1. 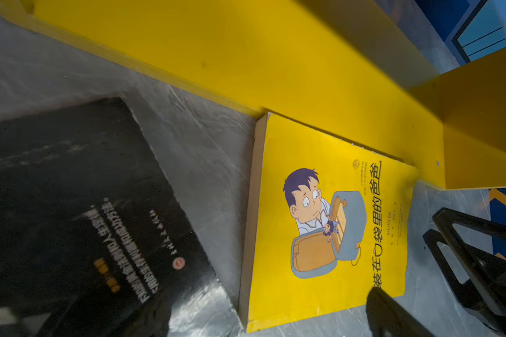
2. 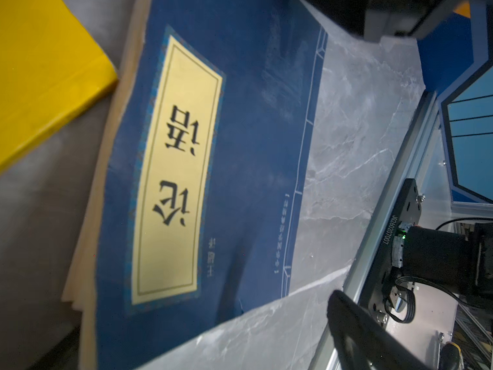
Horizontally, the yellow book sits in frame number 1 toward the right.
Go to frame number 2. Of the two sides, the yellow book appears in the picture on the left.
